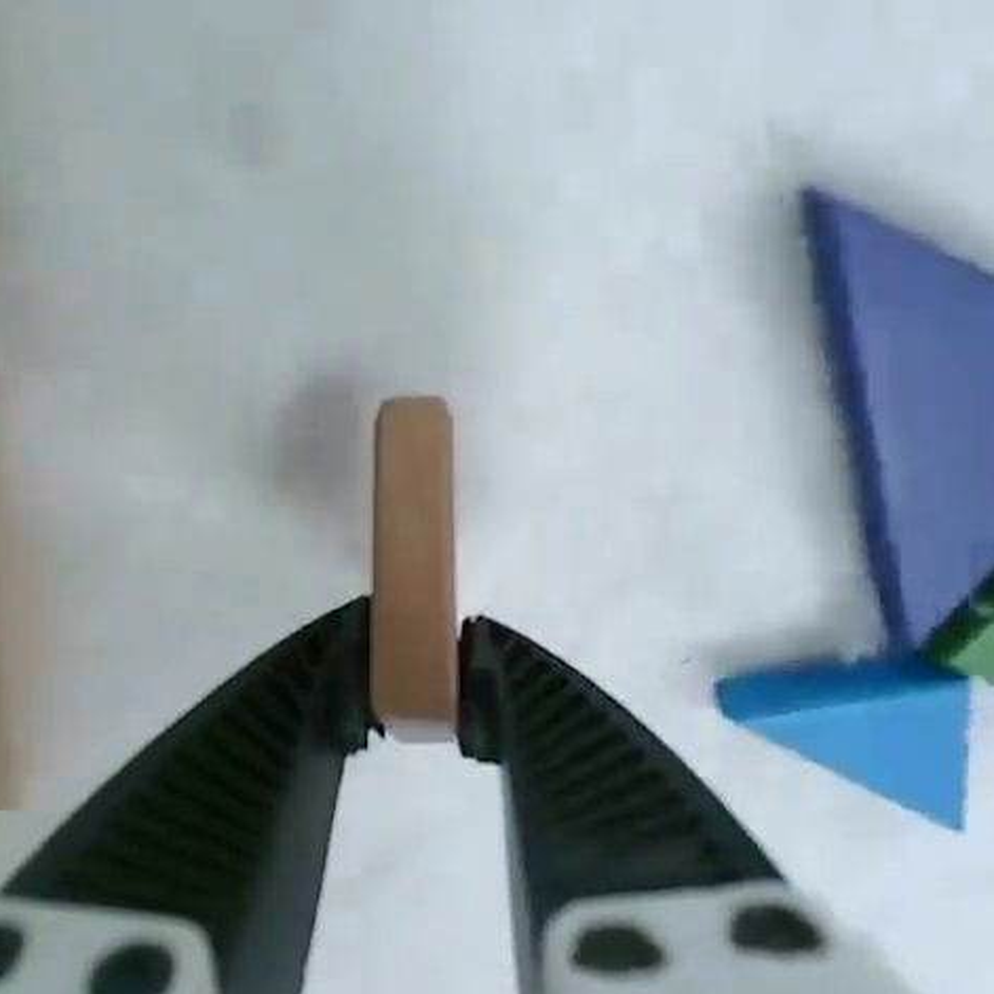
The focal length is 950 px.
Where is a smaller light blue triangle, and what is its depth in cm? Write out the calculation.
Location: (885, 722)
Edge pixels: (833, 770), (887, 658)
Size in pixels = sqrt((887 - 833)**2 + (770 - 658)**2) = 124 px
Actual size ~ 1.9 cm
Depth = focal length * actual size / size in pixels = 950 * 1.9 / 124 = 14.6 cm
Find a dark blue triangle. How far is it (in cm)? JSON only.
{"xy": [969, 380], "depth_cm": 11.0}
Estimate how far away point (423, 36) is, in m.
0.098
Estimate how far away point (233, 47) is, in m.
0.099
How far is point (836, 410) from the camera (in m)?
0.120
